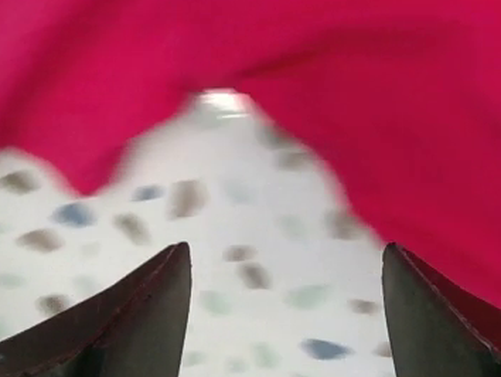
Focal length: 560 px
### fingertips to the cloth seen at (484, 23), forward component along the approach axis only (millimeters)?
Around 86 mm to go.

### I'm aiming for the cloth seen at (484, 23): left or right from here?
The cloth seen at (484, 23)? right.

